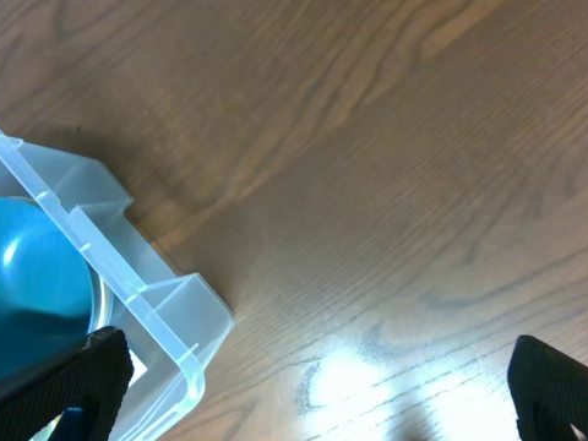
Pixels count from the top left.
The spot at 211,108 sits 16 in from the camera.
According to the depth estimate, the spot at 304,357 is 16 in from the camera.
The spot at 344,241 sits 15 in from the camera.
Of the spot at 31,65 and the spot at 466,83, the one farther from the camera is the spot at 31,65.
